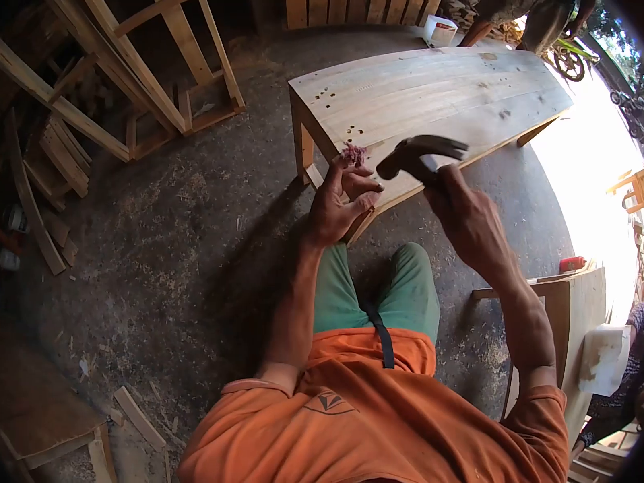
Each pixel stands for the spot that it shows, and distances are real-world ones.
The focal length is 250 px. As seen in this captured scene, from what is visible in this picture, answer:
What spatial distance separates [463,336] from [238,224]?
36.29 inches

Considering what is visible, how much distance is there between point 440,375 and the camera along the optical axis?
2.436ft

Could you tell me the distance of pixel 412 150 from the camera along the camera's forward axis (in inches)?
9.67

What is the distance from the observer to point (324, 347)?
1.521 feet

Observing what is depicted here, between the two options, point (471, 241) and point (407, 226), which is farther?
point (407, 226)

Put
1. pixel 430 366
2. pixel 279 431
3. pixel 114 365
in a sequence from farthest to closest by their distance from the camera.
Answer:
pixel 114 365, pixel 430 366, pixel 279 431

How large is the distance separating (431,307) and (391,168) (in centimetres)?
41.0

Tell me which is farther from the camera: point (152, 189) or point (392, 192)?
point (152, 189)

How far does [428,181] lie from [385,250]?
1.874 feet

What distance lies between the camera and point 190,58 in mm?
810

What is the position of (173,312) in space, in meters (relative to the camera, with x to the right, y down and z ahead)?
(-0.539, 0.259, 0.756)

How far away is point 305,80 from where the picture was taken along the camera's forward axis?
1.347 feet

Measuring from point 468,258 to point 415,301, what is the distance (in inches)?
13.86

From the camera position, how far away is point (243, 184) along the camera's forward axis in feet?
2.82

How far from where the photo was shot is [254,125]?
922mm

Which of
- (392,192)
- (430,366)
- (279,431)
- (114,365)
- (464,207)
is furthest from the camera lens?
(114,365)

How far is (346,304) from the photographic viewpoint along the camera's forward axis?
53.9cm

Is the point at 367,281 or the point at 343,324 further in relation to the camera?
the point at 367,281

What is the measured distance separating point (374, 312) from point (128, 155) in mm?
1232

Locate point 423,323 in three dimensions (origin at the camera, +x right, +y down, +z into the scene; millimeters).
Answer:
(235, 188, 518)

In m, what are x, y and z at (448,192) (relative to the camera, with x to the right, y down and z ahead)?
(0.139, -0.054, 0.243)

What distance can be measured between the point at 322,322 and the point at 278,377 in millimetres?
185

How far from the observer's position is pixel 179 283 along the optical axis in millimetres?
781
